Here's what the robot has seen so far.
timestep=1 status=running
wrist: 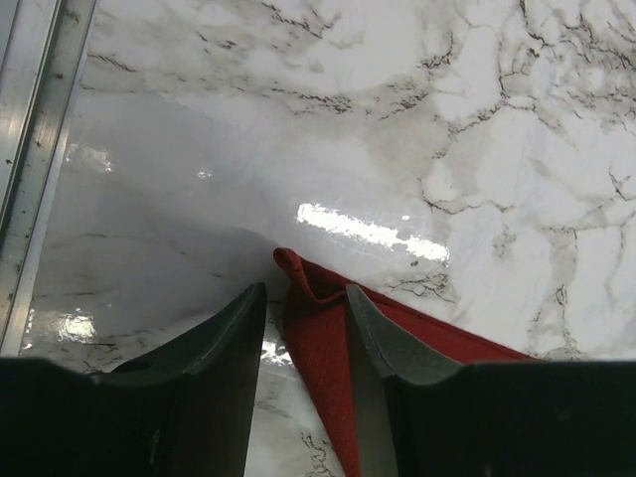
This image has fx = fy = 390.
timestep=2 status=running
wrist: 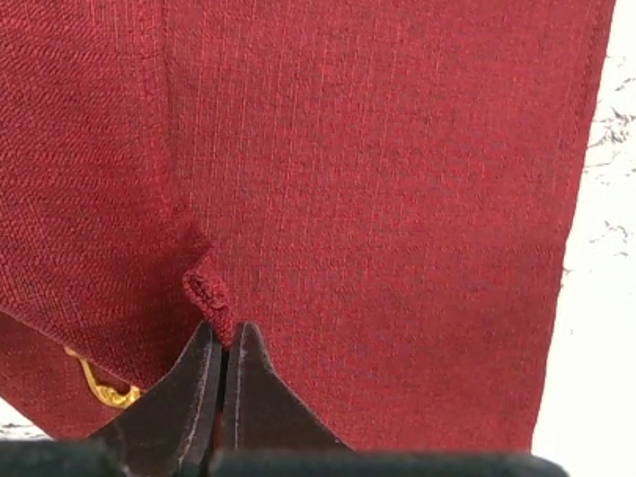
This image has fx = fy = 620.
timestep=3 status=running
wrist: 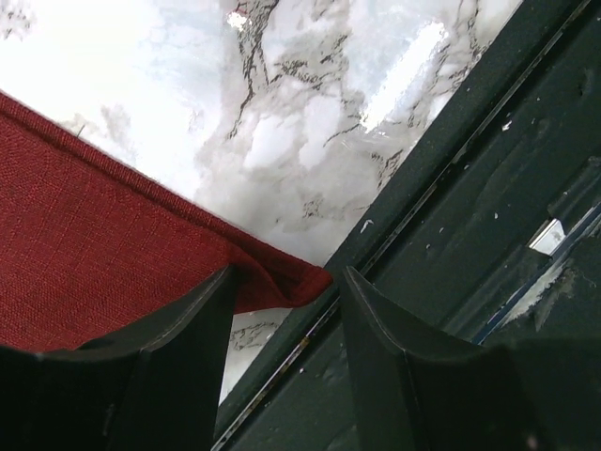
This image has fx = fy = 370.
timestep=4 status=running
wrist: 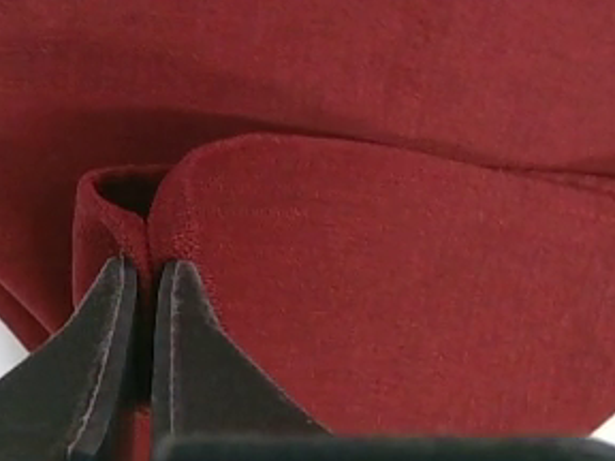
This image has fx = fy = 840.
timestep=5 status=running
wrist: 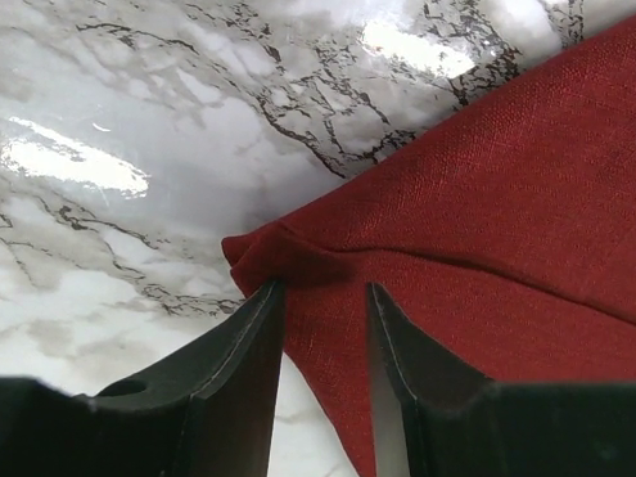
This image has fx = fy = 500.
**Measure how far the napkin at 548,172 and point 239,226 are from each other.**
~10.9 cm

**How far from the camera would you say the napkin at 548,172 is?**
~17.2 cm

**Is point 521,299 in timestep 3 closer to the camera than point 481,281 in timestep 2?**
Yep

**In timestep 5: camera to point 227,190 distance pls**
~16.5 cm

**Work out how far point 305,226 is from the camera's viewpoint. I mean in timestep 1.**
~15.4 cm

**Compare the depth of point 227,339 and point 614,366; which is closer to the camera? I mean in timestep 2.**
Point 227,339

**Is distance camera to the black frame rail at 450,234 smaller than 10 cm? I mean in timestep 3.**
Nope

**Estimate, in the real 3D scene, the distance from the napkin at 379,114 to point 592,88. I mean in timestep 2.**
~9.2 cm

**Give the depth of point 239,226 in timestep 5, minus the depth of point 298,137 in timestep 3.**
3.2 cm

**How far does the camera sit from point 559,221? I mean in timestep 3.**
~16.0 cm

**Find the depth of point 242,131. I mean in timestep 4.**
~22.8 cm

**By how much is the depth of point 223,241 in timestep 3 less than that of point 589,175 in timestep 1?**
6.6 cm

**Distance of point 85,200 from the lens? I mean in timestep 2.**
~17.0 cm

